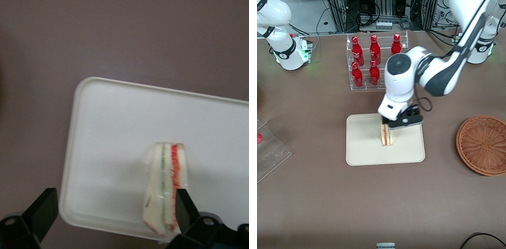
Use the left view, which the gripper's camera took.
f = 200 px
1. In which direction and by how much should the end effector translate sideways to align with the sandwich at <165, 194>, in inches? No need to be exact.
Right 3 inches.
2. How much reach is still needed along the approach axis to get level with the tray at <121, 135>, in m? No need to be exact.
0.20 metres.
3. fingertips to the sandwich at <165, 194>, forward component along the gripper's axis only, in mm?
180 millimetres.
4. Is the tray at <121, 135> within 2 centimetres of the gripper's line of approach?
Yes.
